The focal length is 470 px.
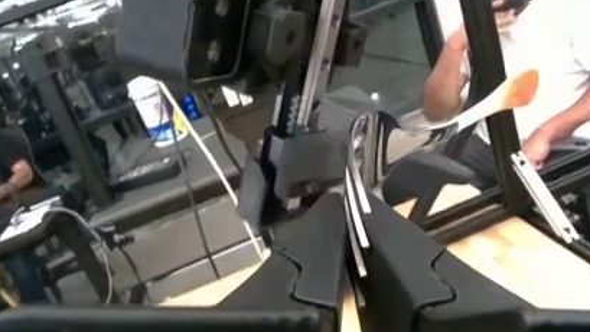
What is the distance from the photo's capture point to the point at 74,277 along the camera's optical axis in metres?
3.052

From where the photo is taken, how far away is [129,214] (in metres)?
1.056

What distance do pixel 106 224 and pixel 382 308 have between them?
108.8cm

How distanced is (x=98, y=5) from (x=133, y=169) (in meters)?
2.455

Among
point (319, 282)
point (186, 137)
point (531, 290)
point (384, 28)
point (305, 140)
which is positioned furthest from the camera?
point (384, 28)

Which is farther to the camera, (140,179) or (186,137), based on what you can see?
(186,137)

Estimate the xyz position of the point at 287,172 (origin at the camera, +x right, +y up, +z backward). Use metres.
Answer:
(-0.003, -0.003, -0.213)

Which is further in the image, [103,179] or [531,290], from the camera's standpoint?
[103,179]

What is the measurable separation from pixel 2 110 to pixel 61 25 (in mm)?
708

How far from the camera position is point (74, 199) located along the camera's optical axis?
7.000ft

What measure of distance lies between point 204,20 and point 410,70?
3.910 metres

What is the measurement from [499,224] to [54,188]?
6.830ft

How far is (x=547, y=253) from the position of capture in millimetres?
701

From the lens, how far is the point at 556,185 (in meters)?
0.812

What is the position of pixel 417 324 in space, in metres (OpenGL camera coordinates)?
(0.016, -0.020, -0.062)

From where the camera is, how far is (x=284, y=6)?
0.207 m

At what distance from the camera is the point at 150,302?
2.628 meters

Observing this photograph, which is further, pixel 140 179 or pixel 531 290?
pixel 140 179

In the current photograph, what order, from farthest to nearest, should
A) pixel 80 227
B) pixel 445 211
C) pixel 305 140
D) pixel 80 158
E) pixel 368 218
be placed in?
pixel 80 227 > pixel 80 158 > pixel 445 211 > pixel 305 140 > pixel 368 218

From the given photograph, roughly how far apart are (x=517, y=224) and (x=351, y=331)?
332 mm

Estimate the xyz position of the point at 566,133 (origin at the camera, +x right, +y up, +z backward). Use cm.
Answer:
(74.1, 9.0, -127.5)

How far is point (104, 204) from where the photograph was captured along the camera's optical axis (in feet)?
3.676

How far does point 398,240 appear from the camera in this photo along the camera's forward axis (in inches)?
3.19
